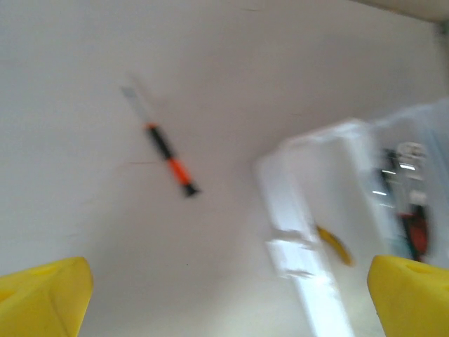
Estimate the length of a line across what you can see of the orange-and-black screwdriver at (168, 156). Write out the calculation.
Physical size ≈ 14.4 cm
Edges: (125, 87), (193, 194)
Size in the image = √((193 − 125)² + (194 − 87)²) = 127 px
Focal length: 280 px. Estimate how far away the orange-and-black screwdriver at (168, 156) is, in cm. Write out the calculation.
Depth = focal length × physical size ÷ size in the image = 280 × 14.4 ÷ 127 = 31.7 cm
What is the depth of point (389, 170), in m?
0.34
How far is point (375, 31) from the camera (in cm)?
52.0
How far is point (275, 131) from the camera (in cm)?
38.3
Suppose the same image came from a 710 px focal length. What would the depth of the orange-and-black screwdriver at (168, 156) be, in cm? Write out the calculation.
Depth = focal length × physical size ÷ size in the image = 710 × 14.4 ÷ 127 = 80.5 cm
